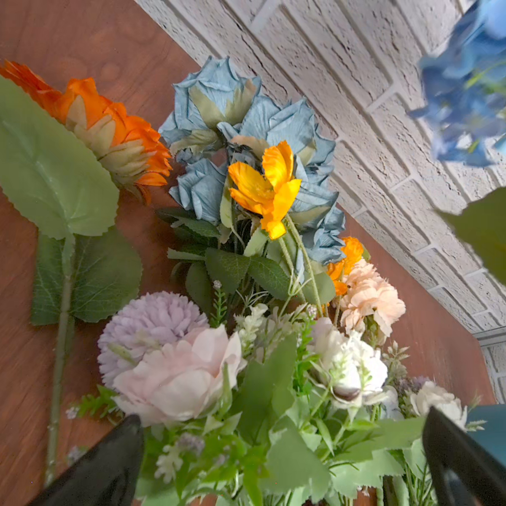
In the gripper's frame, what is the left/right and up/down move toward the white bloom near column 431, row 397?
right 14.7 centimetres, then down 14.8 centimetres
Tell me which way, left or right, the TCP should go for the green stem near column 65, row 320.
left
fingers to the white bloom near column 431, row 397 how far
24.7 centimetres
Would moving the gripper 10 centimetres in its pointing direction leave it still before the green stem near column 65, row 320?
no
